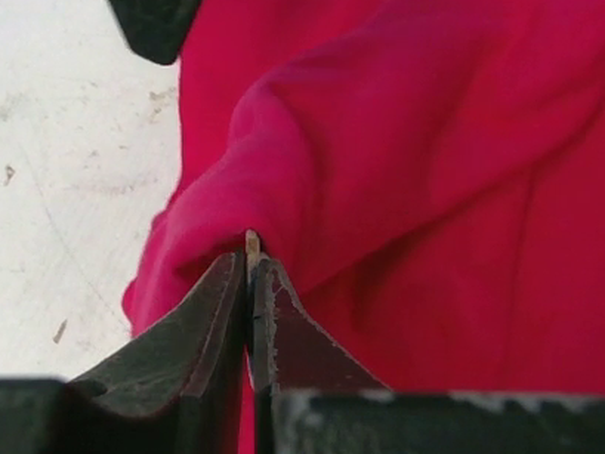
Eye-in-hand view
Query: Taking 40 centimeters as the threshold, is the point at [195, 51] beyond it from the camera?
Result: No.
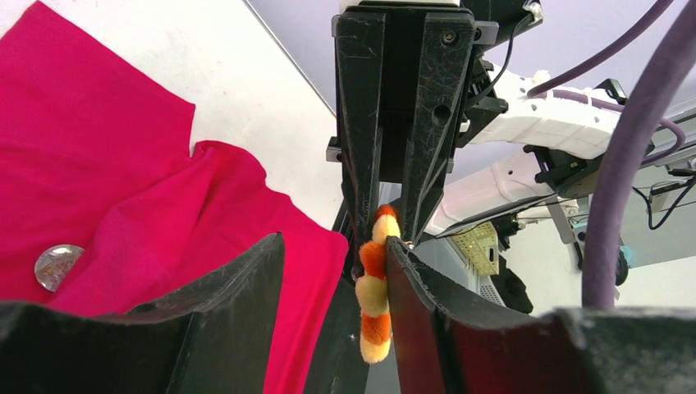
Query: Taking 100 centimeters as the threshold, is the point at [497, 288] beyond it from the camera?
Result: Yes.
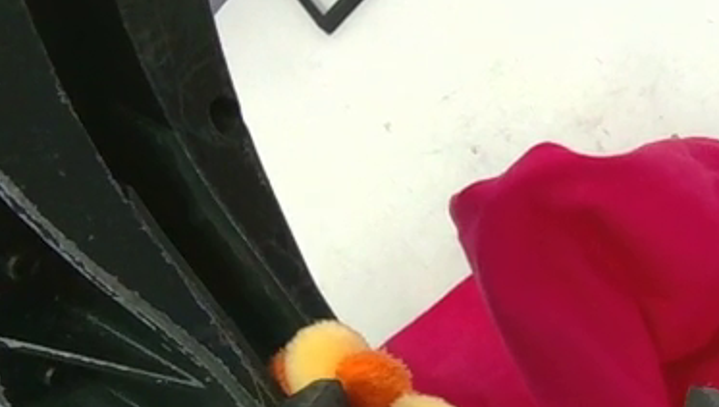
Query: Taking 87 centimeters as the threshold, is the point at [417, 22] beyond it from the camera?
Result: No.
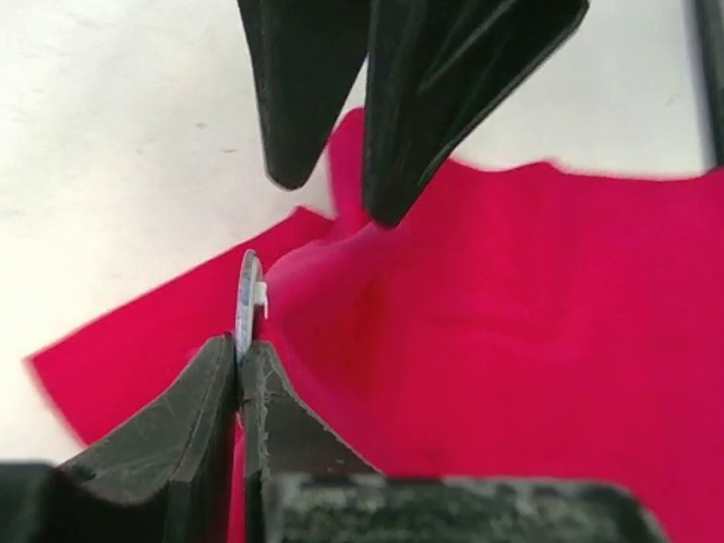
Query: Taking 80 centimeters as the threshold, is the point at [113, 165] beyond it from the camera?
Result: No.
